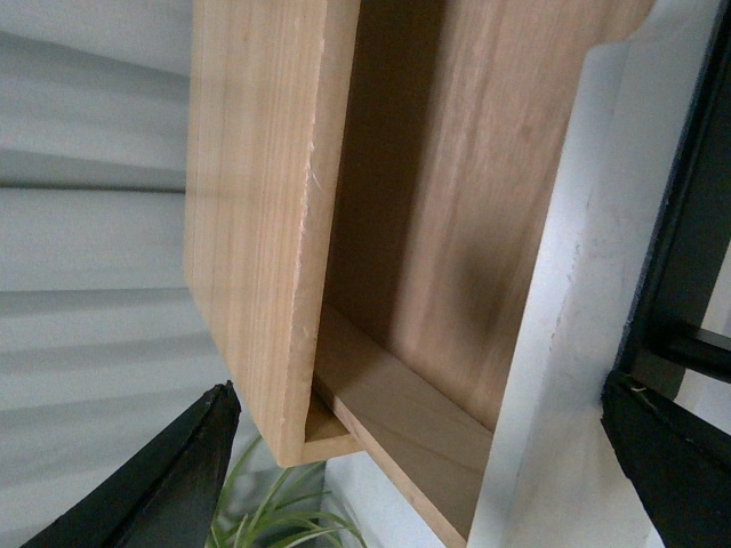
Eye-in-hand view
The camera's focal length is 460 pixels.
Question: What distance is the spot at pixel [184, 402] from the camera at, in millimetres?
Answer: 501

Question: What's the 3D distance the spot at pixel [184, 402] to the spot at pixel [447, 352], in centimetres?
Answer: 38.3

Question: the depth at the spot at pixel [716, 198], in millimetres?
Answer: 90

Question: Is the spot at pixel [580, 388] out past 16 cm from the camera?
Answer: No.

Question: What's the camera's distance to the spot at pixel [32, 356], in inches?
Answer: 16.2

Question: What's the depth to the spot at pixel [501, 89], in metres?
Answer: 0.186

